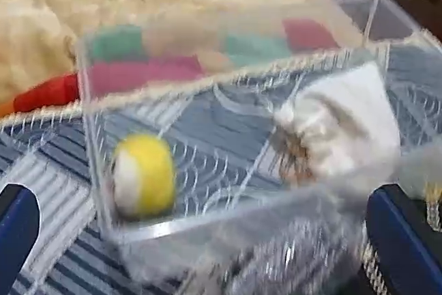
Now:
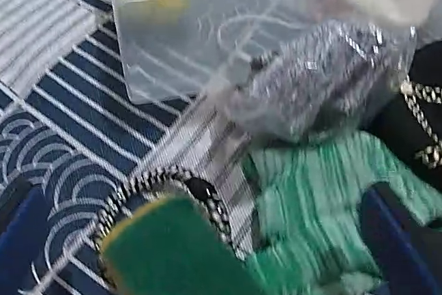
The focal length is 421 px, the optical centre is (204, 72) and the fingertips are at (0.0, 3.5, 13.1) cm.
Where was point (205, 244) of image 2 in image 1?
out of view
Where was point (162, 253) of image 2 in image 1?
out of view
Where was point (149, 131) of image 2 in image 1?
out of view
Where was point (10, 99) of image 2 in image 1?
[30, 282]
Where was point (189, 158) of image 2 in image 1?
out of view
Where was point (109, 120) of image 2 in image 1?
out of view
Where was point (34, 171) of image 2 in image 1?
out of view
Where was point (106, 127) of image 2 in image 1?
out of view
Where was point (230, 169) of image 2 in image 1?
out of view
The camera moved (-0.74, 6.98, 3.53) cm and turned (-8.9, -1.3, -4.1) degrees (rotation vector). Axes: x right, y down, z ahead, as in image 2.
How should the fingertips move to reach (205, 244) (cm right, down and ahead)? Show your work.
Same point in image 1: out of view, so can't triangulate
Depth by eye ≈ 12.1 cm
Right of the camera ≈ 0.1 cm
Down from the camera ≈ 5.3 cm
From the fingertips = (right, down, depth) - fingertips = (0.1, 5.3, 12.1) - (0.0, 3.5, 13.1) = (0.1, 1.8, -1.0) cm
Between the fingers? maybe
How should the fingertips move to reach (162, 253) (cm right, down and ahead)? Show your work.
Same point in image 1: out of view, so can't triangulate
Depth by eye ≈ 11.6 cm
Right of the camera ≈ -1.2 cm
Down from the camera ≈ 5.4 cm
From the fingertips = (right, down, depth) - fingertips = (-1.2, 5.4, 11.6) - (0.0, 3.5, 13.1) = (-1.2, 1.9, -1.5) cm
Between the fingers? maybe
